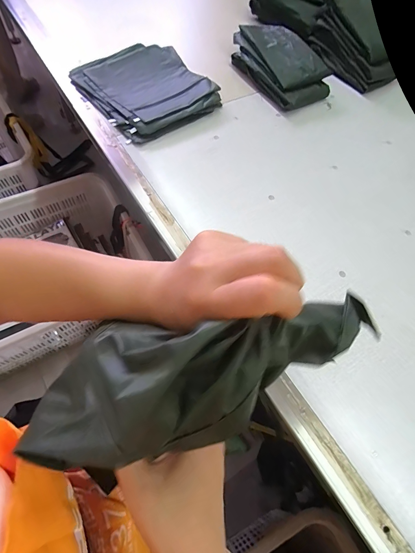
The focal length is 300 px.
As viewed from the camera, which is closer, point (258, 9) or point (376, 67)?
point (376, 67)

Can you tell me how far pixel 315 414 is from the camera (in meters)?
0.500

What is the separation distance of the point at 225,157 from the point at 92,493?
720 millimetres

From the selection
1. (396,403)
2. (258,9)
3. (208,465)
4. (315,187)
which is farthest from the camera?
(258,9)

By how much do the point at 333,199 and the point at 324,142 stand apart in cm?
21.9

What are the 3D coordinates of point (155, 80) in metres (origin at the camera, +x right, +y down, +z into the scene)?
(-0.154, -0.582, 0.898)

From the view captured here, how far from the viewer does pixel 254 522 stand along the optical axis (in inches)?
41.64

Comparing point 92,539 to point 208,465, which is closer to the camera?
point 208,465

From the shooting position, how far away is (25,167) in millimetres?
1268

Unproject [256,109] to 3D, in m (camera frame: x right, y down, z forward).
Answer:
(0.141, -0.483, 0.875)

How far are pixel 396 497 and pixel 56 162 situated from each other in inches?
73.66

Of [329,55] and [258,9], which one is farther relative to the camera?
[258,9]

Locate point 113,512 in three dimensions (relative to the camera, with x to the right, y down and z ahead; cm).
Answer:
(-10.0, 25.0, 32.0)

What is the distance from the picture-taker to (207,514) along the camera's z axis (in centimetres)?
20.9

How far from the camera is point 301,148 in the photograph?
0.814 m

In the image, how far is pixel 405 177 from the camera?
801 mm

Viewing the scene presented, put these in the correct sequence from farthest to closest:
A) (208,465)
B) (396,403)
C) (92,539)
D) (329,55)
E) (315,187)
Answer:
(329,55)
(315,187)
(396,403)
(92,539)
(208,465)

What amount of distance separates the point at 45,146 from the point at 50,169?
5.82 inches

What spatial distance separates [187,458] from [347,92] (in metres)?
1.112

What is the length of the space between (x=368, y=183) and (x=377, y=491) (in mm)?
666

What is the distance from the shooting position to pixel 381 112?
93.5 cm

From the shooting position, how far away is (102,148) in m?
0.768

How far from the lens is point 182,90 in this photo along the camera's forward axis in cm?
87.4
